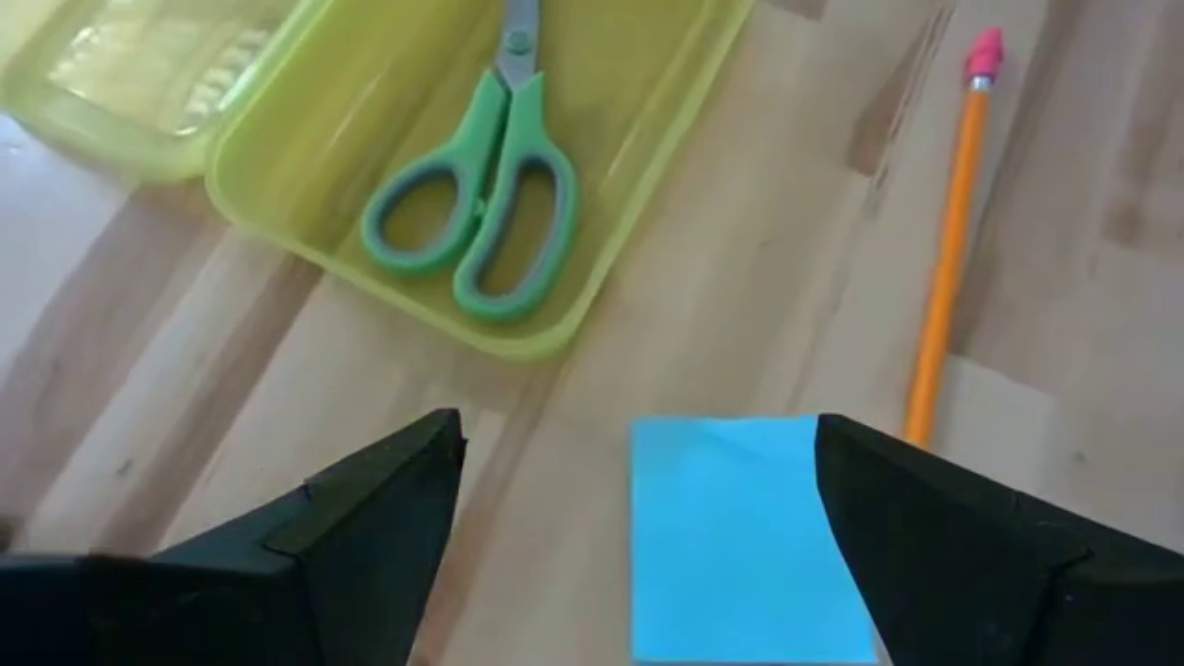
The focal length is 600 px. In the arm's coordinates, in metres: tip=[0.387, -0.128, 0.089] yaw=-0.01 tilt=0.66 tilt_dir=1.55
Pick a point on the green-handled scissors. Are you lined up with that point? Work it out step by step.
Green-handled scissors: at (478, 193)
Spot straight below the gripper: (624, 484)
Gap right in the picture ≈ -0.055 m
Gap up in the picture ≈ 0.106 m
Picture right, in the arm's axes = (cos(yaw), sin(yaw)) = (cos(-0.01), sin(-0.01)) = (1.000, -0.010)
Picture up, in the arm's axes = (-sin(yaw), cos(yaw)) = (0.010, 1.000)
Move = gap right × picture right + gap up × picture up = -0.055 × (1.000, -0.010) + 0.106 × (0.010, 1.000) = (-0.054, 0.107) m
Target = tip + move = (0.387, -0.128) + (-0.054, 0.107) = (0.333, -0.021) m
Length of the move = √((-0.054)² + 0.107²) = 0.120 m
Lined up (within 0.02 m)? 0.120 ≥ 0.02, so no
